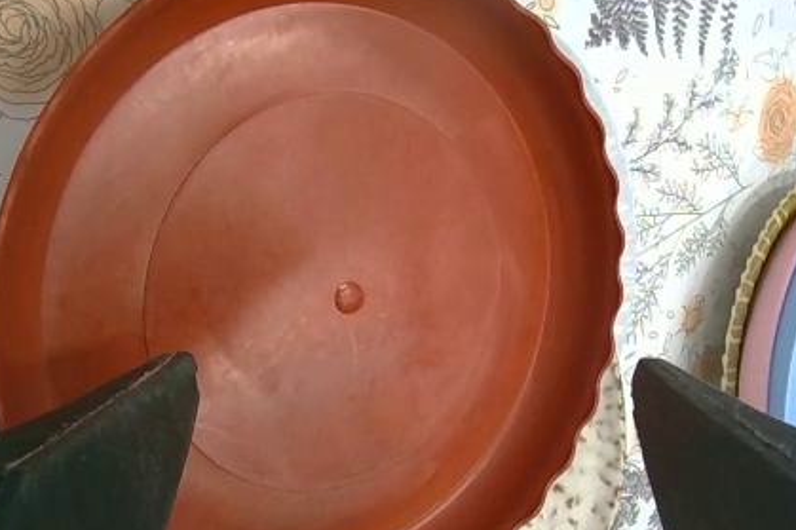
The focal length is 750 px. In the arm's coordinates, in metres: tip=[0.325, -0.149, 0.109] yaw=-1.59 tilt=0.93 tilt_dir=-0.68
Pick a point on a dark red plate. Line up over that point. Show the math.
Dark red plate: at (323, 175)
Going straight down, the gripper lands at: (288, 323)
Error right in the image: about 0.010 m
Error up in the image: about 0.036 m
Image right, in the arm's axes = (cos(yaw), sin(yaw)) = (cos(-1.59), sin(-1.59)) = (-0.019, -1.000)
Image up, in the arm's axes = (-sin(yaw), cos(yaw)) = (1.000, -0.019)
Move = error right * image right + error up * image up = 0.010 * (-0.019, -1.000) + 0.036 * (1.000, -0.019) = (0.036, -0.011) m
Goal = tip + move = (0.325, -0.149) + (0.036, -0.011) = (0.361, -0.160) m
Distance to move = sqrt(0.036^2 + (-0.011)^2) = 0.038 m
Lined up before the move (within 0.02 m)? 0.038 >= 0.02, so no
